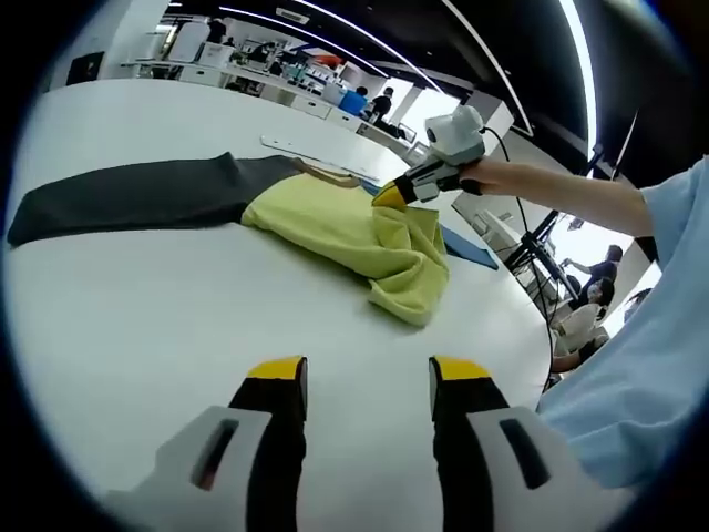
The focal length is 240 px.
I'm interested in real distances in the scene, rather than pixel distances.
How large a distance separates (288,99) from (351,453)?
258.8cm

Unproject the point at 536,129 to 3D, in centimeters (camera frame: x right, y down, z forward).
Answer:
(346.1, -264.7, 321.8)

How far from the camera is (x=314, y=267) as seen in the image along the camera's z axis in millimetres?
208

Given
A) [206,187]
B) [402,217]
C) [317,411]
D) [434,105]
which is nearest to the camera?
[317,411]

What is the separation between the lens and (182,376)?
84mm

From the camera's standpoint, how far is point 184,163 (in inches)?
7.89

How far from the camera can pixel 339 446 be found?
10.4 centimetres

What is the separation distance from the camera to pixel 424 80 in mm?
4769

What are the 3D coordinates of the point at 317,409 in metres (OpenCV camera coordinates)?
(-0.029, 0.090, 0.117)

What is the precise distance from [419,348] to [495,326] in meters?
0.202

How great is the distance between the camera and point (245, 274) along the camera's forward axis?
16.0cm

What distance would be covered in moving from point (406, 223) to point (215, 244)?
215mm

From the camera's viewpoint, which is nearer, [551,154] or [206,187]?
[206,187]

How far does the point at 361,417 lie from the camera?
0.415 feet

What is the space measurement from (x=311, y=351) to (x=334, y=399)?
1.42 inches

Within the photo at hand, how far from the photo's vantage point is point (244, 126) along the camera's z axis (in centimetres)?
37.9

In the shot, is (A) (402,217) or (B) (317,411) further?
(A) (402,217)
